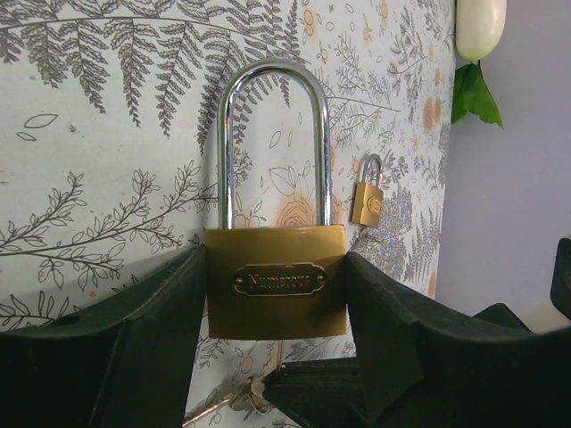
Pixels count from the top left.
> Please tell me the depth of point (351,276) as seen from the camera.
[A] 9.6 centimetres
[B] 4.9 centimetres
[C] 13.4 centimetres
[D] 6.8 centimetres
C
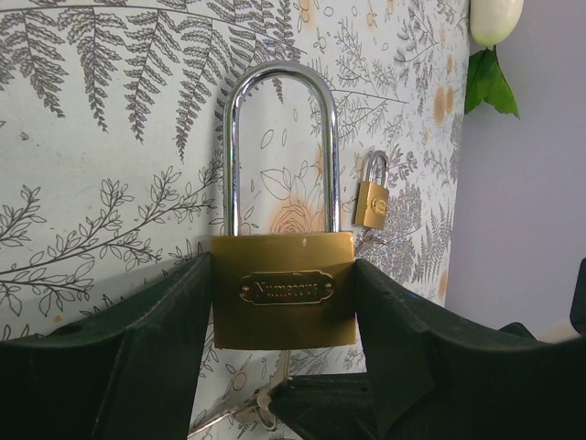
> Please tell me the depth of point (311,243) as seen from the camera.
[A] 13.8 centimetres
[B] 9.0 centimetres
A
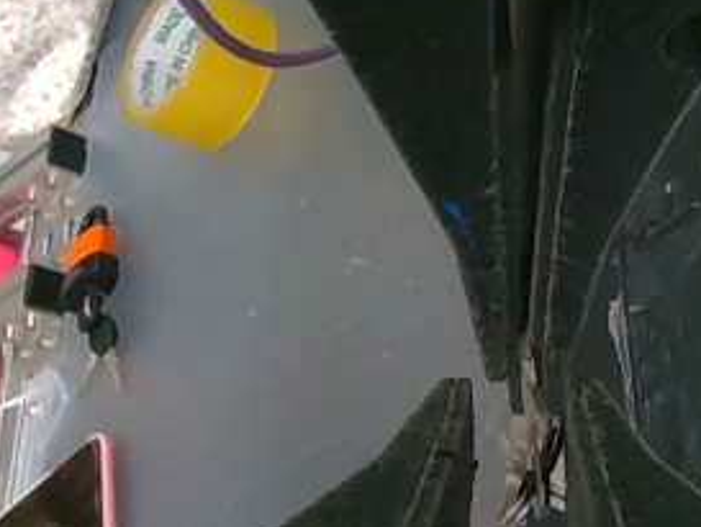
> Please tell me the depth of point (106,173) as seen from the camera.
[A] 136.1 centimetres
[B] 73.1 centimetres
B
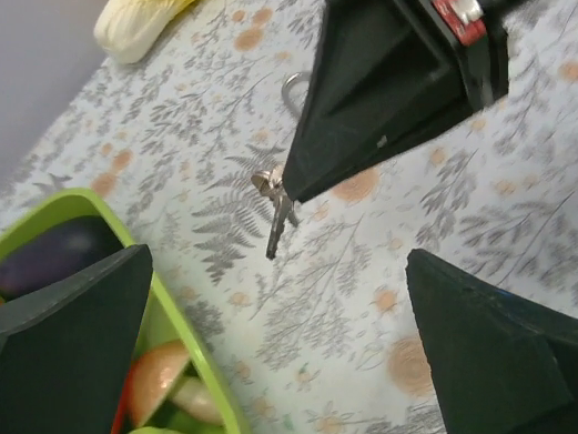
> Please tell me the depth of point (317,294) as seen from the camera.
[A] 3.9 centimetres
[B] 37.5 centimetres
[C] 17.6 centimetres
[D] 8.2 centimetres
B
